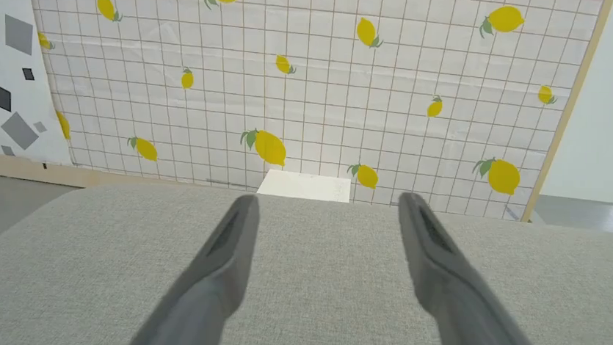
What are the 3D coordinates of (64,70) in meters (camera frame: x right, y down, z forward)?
(-0.593, -0.252, 0.886)

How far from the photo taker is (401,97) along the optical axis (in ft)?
2.660

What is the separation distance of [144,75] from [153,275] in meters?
0.714

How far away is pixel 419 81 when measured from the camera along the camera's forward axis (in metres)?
0.791

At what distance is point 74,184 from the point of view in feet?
3.411

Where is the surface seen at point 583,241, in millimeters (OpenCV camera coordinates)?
(299, 74, 372)

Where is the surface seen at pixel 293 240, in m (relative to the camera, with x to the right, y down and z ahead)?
(-0.012, 0.062, 0.331)

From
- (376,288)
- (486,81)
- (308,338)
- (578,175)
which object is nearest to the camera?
(308,338)

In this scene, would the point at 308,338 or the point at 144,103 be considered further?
the point at 144,103

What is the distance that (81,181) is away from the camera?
103.0 cm

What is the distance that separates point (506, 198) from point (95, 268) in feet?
2.934

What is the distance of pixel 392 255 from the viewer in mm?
319

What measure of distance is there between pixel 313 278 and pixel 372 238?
86 mm

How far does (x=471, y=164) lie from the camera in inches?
33.71

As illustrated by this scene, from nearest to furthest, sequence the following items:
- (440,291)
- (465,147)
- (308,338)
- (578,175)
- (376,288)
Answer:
(440,291)
(308,338)
(376,288)
(465,147)
(578,175)

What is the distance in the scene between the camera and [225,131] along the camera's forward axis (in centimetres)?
90.4

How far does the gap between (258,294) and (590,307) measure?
0.261m

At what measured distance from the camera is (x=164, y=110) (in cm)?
90.0

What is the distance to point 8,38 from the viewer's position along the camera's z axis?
2.838ft

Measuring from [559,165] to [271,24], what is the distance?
2.934 feet

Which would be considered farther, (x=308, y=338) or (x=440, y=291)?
(x=308, y=338)

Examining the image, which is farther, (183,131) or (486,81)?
(183,131)

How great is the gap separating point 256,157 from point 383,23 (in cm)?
43.5
